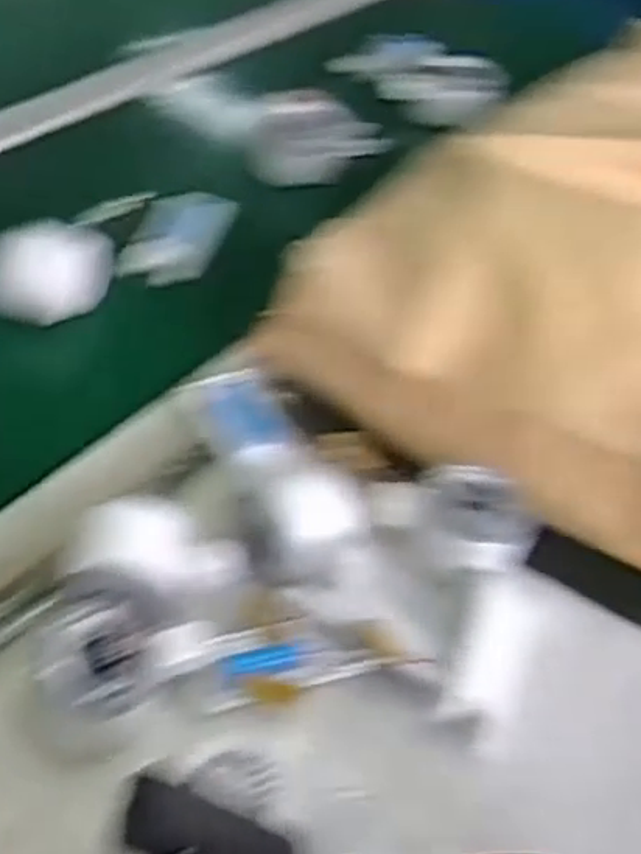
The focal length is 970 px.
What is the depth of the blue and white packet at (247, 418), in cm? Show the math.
Edges: (197, 421), (284, 405)
Actual size ≈ 5.9 cm
Apparent size = √((284 - 197)² + (421 - 405)²) = 88 px
Depth = focal length × actual size / apparent size = 970 × 5.9 / 88 = 65.0 cm
